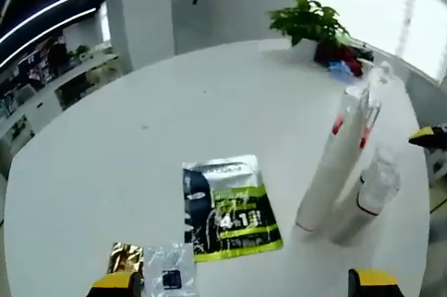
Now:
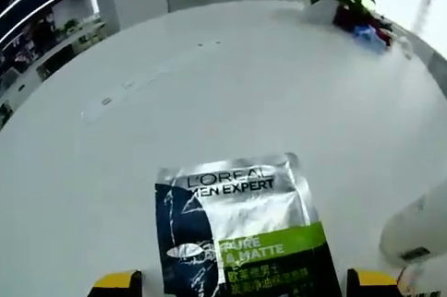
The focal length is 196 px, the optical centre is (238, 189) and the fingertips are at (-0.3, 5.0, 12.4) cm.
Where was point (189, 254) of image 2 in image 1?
[198, 196]
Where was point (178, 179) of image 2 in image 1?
[194, 167]
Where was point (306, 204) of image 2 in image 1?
[257, 178]
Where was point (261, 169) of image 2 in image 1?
[235, 163]
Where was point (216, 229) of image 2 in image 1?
[211, 186]
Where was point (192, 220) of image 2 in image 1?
[200, 182]
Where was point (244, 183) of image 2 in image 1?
[226, 168]
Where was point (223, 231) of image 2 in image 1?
[214, 186]
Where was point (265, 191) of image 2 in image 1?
[237, 172]
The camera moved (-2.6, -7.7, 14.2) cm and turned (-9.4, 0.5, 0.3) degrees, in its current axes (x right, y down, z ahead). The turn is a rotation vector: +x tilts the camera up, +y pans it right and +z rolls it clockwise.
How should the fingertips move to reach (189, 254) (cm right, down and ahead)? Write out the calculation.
In image 1: (198, 196)
Lens distortion: small
Without the rotation = (198, 196) rotated by (9.4, -0.5, -0.3) degrees = (196, 164)
Parallax in y = 164 − 254 = -90 px
Pixels from centre = 164 − 189 = -25 px
Depth = (focal length × move down − pixels from centre × move ahead) ÷ parallax = (196 × (-7.7) − (-25) × 14.2) ÷ (-90) = (-1509.2 − (-355)) ÷ (-90) = -1154.2 ÷ (-90) = 12.8 cm
Right of the camera ≈ -3.4 cm
Down from the camera ≈ 4.5 cm
From the fingertips = (right, down, depth) − fingertips = (-3.4, 4.5, 12.8) − (-0.3, 5.0, 12.4) = (-3.1, -0.5, 0.4) cm
Between the fingers? maybe
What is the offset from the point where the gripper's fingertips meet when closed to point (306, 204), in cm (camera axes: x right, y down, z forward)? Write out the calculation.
In image 1: (257, 178)
Lens distortion: small
Without the rotation = (257, 178) rotated by (9.4, -0.5, -0.3) degrees = (256, 145)
Parallax in y = 145 − 204 = -59 px
Pixels from centre = 145 − 189 = -44 px
Depth = (focal length × move down − pixels from centre × move ahead) ÷ parallax = (196 × (-7.7) − (-44) × 14.2) ÷ (-59) = (-1509.2 − (-624.8)) ÷ (-59) = -884.4 ÷ (-59) = 15.0 cm
Right of the camera ≈ 5.4 cm
Down from the camera ≈ 1.2 cm
From the fingertips = (right, down, depth) − fingertips = (5.4, 1.2, 15.0) − (-0.3, 5.0, 12.4) = (5.7, -3.8, 2.6) cm
Between the fingers? no
